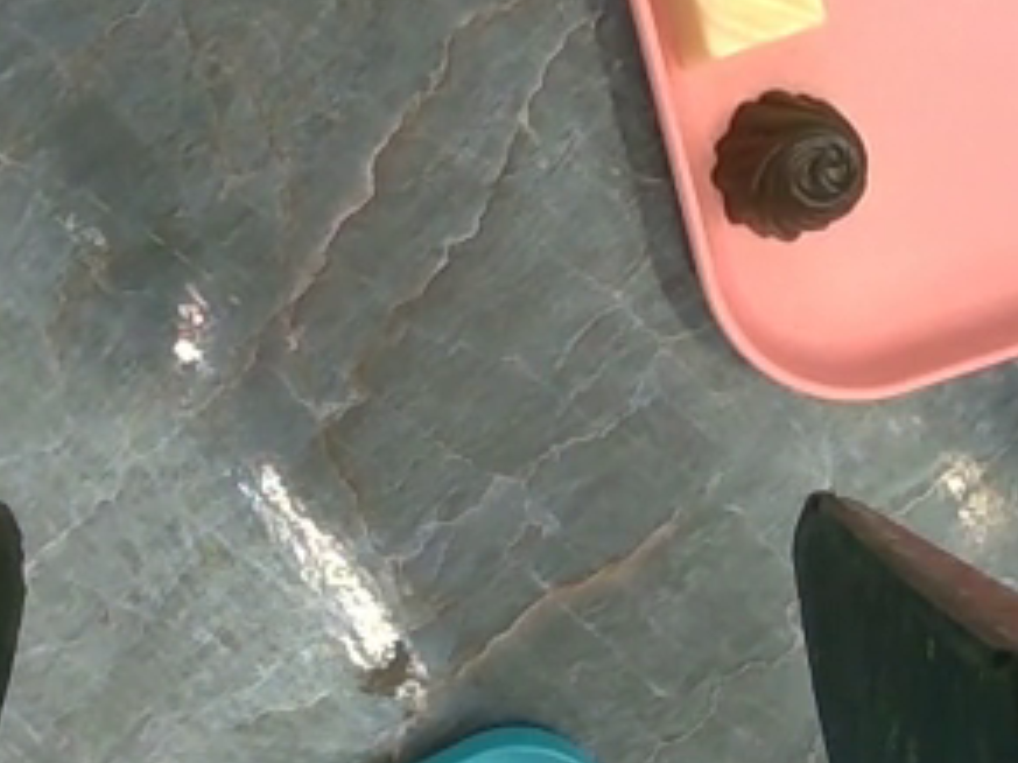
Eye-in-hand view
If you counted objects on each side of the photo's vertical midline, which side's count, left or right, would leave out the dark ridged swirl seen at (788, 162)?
Left
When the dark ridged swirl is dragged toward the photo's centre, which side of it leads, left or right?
Left
